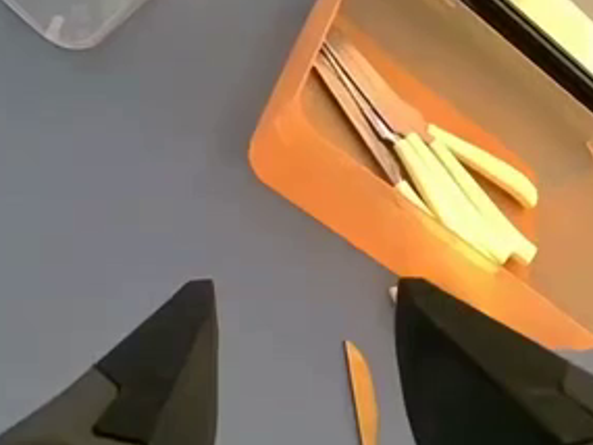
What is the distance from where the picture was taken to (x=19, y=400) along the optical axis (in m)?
0.285

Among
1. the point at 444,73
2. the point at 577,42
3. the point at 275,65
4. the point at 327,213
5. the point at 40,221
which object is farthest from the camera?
the point at 577,42

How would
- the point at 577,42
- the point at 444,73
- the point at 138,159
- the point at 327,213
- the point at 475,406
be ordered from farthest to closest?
the point at 577,42 → the point at 444,73 → the point at 327,213 → the point at 138,159 → the point at 475,406

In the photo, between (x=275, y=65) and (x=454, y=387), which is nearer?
(x=454, y=387)

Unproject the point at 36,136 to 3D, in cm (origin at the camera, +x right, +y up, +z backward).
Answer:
(-13.3, 4.4, -33.4)

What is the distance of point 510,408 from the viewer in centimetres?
6.9

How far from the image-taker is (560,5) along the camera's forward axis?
2.257 ft

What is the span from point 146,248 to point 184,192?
4.3 centimetres

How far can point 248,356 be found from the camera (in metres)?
0.359

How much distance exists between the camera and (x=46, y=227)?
12.61 inches

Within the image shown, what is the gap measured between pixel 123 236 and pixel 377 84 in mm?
226

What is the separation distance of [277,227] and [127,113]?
0.359 ft

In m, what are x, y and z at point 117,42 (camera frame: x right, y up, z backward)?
(-0.105, 0.105, -0.385)

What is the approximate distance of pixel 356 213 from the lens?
39.9 cm

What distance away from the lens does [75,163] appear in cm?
34.1

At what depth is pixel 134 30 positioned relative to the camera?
395 millimetres

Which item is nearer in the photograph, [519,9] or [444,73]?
[444,73]

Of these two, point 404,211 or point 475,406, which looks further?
point 404,211

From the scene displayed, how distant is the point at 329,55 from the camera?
46.6 centimetres

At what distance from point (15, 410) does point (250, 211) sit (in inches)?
6.72

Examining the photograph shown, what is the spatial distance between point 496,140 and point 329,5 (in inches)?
7.67

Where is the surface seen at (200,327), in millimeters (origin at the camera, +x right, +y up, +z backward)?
(-12, -13, -86)
